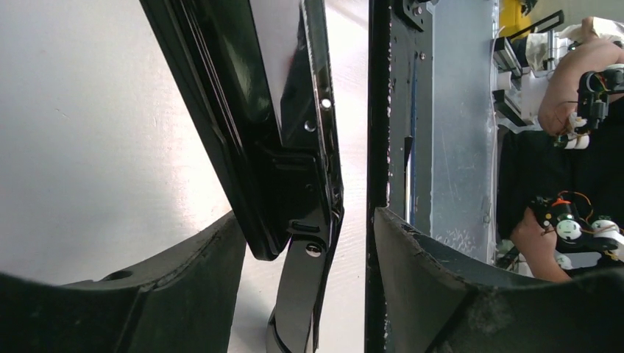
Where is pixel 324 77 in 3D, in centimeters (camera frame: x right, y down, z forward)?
(0.2, -2.7, 8.5)

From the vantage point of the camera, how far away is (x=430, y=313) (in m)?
0.080

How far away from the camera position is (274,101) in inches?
3.40

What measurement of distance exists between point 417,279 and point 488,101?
2.425 ft

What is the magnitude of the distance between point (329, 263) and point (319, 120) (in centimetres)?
6.3

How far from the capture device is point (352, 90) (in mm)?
296

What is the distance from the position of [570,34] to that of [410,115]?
223.9cm

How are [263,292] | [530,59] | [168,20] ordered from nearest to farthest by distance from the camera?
[168,20] → [263,292] → [530,59]

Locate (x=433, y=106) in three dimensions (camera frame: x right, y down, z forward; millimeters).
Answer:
(166, -102, 443)

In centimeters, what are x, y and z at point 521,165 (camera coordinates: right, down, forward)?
(65.0, -4.3, 99.1)

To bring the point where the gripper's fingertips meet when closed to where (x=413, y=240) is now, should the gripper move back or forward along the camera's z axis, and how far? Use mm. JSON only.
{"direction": "back", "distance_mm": 48}

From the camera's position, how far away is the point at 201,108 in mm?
84

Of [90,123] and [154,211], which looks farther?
[154,211]

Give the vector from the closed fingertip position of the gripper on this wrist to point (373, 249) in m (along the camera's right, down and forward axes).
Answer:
(0.063, 0.056, 0.182)

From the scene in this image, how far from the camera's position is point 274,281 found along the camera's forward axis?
224mm

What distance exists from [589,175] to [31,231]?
1157mm

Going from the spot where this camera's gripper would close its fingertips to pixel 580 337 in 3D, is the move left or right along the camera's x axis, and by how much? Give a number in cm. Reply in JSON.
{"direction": "right", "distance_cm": 3.5}

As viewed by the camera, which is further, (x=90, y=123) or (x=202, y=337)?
(x=90, y=123)

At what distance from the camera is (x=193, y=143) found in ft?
0.576

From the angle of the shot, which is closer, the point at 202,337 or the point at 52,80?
the point at 202,337

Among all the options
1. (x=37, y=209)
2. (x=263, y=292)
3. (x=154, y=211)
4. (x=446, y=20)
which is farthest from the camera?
(x=446, y=20)

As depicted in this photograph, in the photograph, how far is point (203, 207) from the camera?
0.181 meters

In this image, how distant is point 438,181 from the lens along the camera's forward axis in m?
0.460

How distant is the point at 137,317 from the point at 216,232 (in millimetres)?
54

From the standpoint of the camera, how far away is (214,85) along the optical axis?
82mm

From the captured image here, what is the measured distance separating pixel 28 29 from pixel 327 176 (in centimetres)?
13.1

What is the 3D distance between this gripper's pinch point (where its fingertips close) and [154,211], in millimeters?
80
